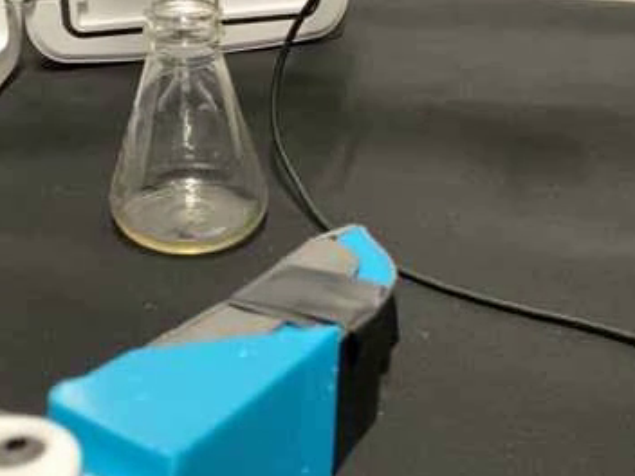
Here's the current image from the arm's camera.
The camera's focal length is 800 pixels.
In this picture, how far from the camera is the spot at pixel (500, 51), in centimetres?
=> Somewhere near 66.9 cm.
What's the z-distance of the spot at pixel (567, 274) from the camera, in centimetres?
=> Roughly 39.4 cm from the viewpoint.
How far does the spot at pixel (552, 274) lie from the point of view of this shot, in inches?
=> Approximately 15.5 in.
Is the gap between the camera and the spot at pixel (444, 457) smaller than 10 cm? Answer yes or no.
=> no
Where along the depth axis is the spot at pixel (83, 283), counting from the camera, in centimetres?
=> 36.2 cm.
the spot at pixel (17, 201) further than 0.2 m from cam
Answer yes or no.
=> yes
